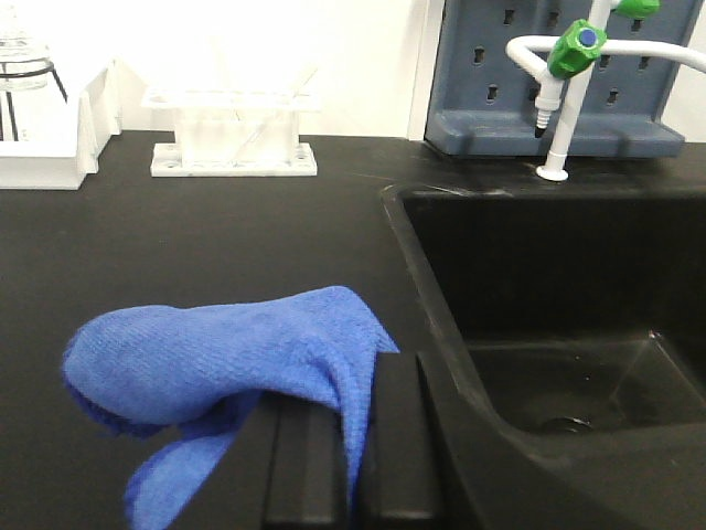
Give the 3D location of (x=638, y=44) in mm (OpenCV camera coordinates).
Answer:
(365, -261, 713)

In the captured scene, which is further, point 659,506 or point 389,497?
point 659,506

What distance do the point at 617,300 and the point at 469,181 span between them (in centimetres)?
33.1

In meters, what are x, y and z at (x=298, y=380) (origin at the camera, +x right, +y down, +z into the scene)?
(-0.010, 0.024, 0.101)

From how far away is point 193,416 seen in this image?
0.122 meters

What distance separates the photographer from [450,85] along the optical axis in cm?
85.4

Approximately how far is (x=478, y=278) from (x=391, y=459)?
0.763m

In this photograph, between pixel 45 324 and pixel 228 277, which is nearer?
pixel 45 324

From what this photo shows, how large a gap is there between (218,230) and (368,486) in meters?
0.561

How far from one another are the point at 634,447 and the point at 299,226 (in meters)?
0.396

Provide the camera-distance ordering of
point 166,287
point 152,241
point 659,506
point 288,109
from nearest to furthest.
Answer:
point 659,506 → point 166,287 → point 152,241 → point 288,109

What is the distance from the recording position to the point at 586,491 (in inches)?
14.74

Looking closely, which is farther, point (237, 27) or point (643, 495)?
point (237, 27)

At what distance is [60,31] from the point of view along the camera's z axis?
76.1 cm

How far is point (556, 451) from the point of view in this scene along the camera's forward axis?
1.312ft

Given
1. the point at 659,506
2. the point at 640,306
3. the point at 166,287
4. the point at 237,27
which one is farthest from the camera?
the point at 640,306

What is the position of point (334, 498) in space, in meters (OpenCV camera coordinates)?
(-0.003, 0.035, 0.078)

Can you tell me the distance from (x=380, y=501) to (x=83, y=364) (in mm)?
106

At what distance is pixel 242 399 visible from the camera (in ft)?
0.392

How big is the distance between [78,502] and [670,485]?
39.0 cm

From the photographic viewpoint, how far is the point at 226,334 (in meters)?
0.116

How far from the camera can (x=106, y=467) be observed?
0.361 m

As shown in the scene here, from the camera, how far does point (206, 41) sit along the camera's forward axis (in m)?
0.794
